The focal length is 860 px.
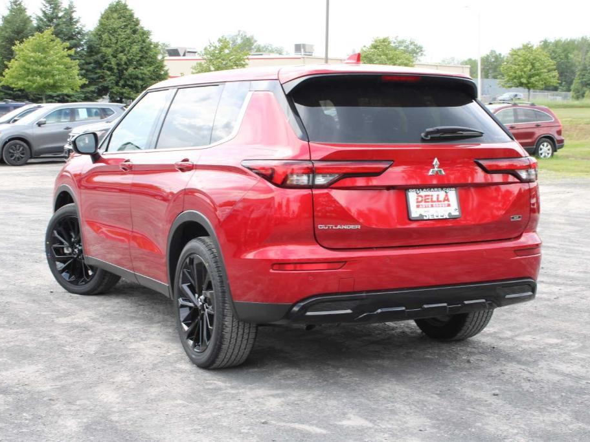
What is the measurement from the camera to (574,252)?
9290 millimetres

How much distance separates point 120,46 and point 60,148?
34288 mm

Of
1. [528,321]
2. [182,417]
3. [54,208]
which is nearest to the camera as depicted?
[182,417]

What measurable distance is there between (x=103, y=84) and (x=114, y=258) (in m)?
52.4

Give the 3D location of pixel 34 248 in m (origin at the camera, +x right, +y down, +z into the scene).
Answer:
(-2.85, 0.30, 9.37)

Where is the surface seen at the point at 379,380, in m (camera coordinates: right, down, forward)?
(0.47, 0.89, 4.79)

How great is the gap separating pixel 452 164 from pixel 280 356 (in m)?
1.63

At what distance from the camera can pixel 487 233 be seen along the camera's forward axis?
4700 mm

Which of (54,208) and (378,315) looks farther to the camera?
(54,208)

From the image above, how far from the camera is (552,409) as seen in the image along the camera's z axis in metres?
4.31

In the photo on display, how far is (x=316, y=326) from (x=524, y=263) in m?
1.76

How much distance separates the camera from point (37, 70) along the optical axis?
147 feet

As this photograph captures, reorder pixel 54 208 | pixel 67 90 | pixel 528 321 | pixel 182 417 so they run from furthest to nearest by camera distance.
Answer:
pixel 67 90 → pixel 54 208 → pixel 528 321 → pixel 182 417

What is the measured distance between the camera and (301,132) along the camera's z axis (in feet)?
14.5

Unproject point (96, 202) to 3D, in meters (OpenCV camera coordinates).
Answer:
(-1.52, -0.14, 6.54)

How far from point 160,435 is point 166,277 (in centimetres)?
167

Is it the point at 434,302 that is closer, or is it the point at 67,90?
the point at 434,302

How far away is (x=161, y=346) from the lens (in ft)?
18.1

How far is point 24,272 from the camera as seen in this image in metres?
8.00

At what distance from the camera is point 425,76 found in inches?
190

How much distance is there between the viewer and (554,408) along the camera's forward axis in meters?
4.32

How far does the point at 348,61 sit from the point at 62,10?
5200 cm
